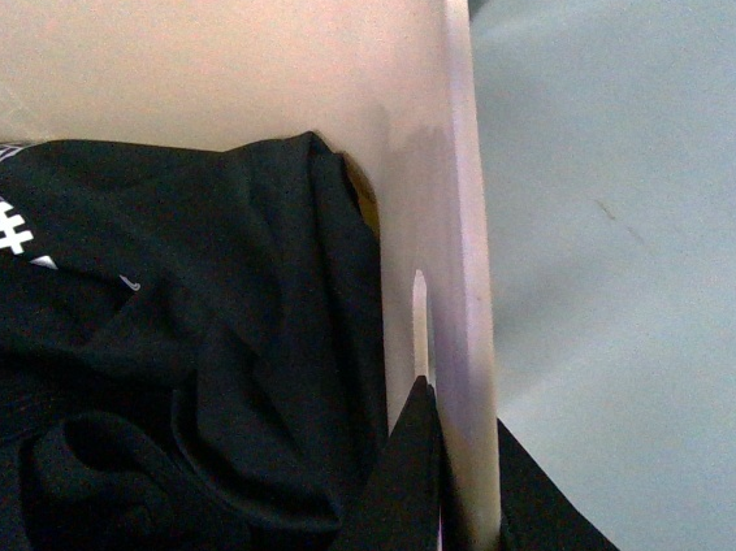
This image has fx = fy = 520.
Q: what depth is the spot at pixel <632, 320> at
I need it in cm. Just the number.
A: 31.0
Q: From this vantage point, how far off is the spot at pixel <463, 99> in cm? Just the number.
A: 6.7
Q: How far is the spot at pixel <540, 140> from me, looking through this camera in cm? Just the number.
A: 31.6
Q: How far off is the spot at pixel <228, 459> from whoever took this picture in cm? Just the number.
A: 21.8
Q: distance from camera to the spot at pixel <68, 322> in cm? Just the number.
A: 23.8
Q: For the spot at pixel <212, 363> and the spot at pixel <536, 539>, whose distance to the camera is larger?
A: spot at pixel <212, 363>
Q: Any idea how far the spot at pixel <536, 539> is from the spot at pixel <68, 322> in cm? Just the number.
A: 23.6
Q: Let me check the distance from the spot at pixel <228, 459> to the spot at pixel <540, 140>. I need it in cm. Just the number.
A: 25.0
